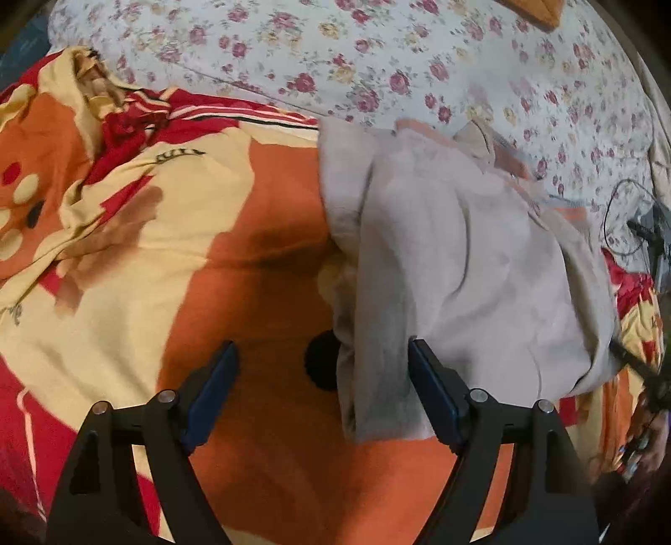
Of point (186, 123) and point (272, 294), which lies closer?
point (272, 294)

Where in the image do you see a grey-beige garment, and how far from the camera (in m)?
(453, 268), 0.118 m

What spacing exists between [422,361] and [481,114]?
0.323 metres

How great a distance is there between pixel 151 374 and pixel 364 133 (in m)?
0.239

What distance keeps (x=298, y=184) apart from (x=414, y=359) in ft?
0.491

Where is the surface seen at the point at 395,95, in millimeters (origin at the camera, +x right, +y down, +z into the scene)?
(83, -207, 237)

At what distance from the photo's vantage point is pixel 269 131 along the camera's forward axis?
233mm

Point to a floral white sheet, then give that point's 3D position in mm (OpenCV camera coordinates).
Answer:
(378, 55), at (62, -250, 210)

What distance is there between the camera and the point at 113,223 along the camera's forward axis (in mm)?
134

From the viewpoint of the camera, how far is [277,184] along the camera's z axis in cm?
18.3

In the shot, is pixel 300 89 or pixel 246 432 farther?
pixel 300 89

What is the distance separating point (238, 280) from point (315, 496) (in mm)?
126

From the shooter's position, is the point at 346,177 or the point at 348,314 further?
the point at 346,177

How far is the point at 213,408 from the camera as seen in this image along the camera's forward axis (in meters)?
0.076

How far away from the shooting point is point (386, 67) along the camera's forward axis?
0.714ft

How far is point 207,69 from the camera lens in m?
0.215

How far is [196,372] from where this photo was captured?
81mm

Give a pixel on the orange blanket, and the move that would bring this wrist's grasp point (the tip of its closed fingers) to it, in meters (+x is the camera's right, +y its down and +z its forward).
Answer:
[260, 235], offset (-0.038, -0.059, 0.025)

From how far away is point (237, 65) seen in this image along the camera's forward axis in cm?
21.7

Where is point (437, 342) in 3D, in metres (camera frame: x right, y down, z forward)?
(0.053, 0.031, 0.109)
